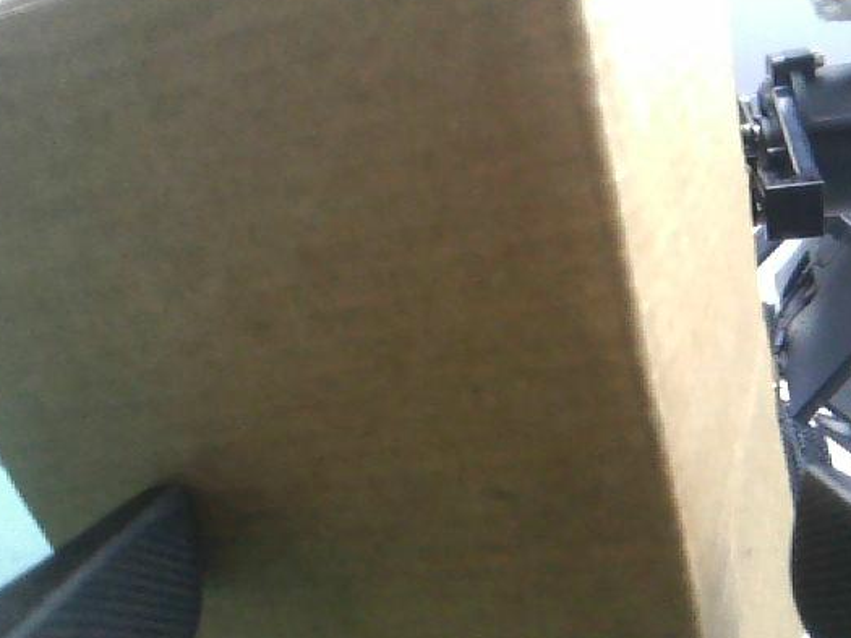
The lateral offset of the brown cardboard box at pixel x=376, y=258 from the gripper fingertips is 15 mm to the left.
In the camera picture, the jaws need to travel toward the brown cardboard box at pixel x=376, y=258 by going up.
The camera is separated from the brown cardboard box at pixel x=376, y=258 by 96 mm.
